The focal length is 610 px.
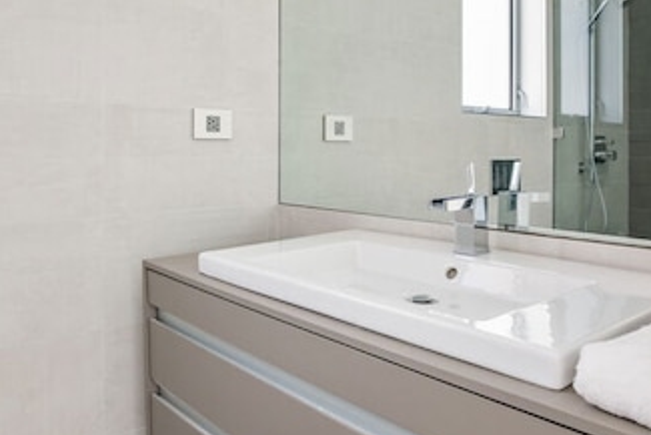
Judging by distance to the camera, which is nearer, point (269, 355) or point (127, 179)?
point (269, 355)

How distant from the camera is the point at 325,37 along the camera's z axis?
1967 mm

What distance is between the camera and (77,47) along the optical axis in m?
1.48

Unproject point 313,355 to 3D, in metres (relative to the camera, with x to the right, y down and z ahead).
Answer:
(-0.03, 0.25, 1.14)

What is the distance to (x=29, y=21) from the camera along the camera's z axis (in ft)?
4.57

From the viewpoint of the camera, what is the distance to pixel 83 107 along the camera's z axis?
59.6 inches

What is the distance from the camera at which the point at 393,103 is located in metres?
1.86

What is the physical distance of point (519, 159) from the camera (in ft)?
5.06

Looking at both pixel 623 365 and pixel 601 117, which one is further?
pixel 601 117

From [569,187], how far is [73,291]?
1.24 m

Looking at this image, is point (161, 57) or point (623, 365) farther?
point (161, 57)

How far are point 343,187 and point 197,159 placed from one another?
0.47 meters

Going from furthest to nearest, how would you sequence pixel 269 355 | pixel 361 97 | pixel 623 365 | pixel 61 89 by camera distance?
pixel 361 97
pixel 61 89
pixel 269 355
pixel 623 365

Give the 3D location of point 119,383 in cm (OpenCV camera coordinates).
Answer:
(-57, 45, 169)

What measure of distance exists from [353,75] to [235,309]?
3.12 feet

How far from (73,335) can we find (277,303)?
67 cm

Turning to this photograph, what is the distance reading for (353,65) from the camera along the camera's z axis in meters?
1.95

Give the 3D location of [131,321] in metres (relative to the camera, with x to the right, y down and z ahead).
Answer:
(-0.55, 0.29, 1.69)

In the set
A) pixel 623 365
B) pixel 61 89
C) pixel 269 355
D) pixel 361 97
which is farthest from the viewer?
pixel 361 97

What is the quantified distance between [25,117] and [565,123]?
1280 millimetres

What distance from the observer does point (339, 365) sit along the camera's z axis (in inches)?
43.1

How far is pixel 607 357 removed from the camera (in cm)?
83

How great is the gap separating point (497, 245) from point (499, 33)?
0.54m
